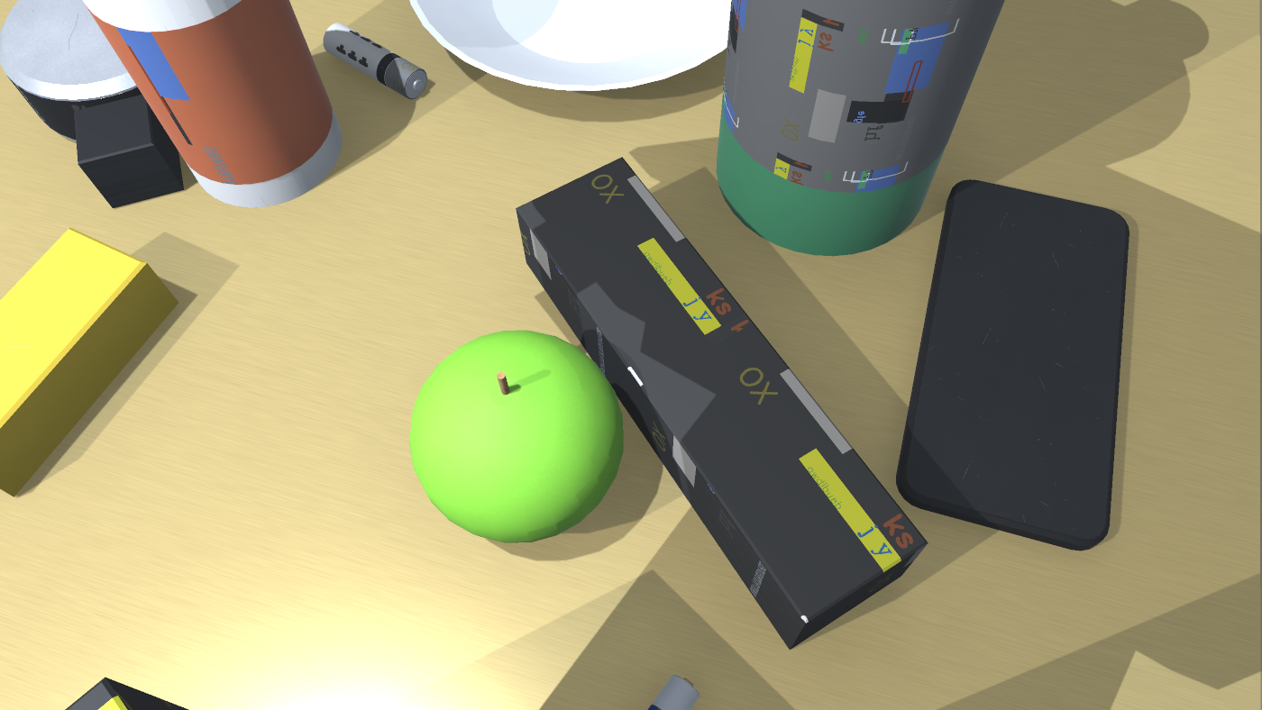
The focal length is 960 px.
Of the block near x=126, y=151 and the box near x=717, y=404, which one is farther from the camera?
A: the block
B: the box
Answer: A
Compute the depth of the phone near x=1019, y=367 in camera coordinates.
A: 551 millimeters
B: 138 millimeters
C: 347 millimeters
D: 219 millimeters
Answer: C
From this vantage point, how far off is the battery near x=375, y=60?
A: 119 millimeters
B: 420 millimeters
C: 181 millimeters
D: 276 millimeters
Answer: B
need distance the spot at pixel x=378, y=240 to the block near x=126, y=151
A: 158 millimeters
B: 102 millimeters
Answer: B
